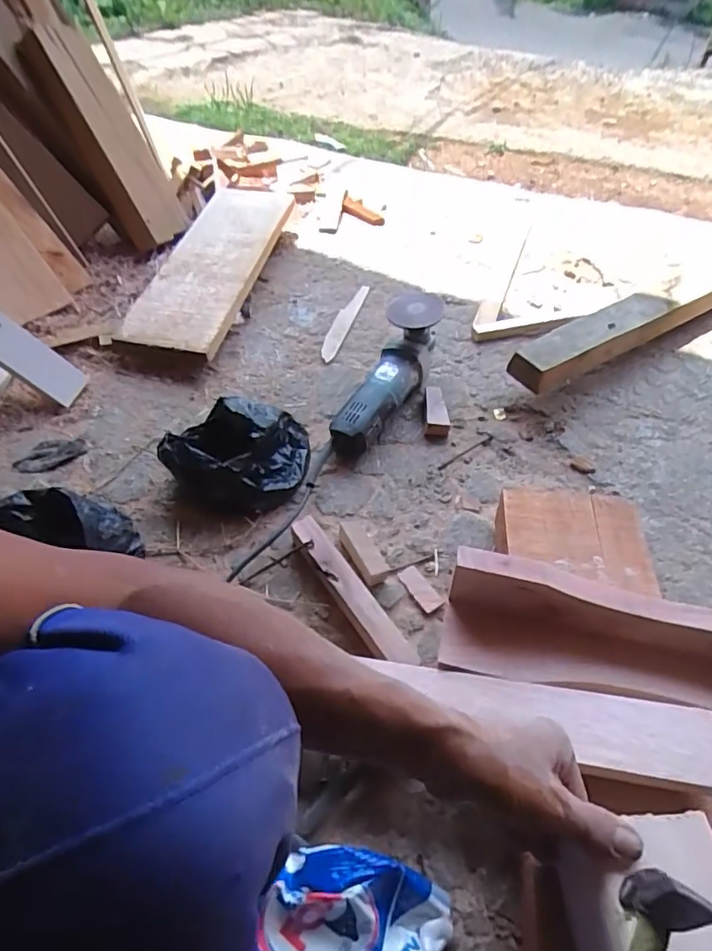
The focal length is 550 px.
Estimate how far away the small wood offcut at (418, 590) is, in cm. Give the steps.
Edges: (403, 569), (437, 611)
Actual size ≈ 6.3 cm
Size in the image = √((437 - 403)² + (611 - 569)²) = 54 px
Depth = focal length × actual size / size in the image = 550 × 6.3 / 54 = 64.2 cm
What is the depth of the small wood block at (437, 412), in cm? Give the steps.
Edges: (436, 386), (437, 439)
Actual size ≈ 7.9 cm
Size in the image = √((437 - 436)² + (439 - 386)²) = 53 px
Depth = focal length × actual size / size in the image = 550 × 7.9 / 53 = 82.0 cm
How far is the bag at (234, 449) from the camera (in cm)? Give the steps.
Edges: (157, 455), (311, 455)
Actual size ≈ 20.0 cm
Size in the image = 311 - 157 = 154 px
Depth = focal length × actual size / size in the image = 550 × 20.0 / 154 = 71.4 cm
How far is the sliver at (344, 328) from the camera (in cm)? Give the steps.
Edges: (362, 285), (322, 361)
Actual size ≈ 15.5 cm
Size in the image = √((362 - 322)² + (361 - 285)²) = 86 px
Depth = focal length × actual size / size in the image = 550 × 15.5 / 86 = 99.1 cm
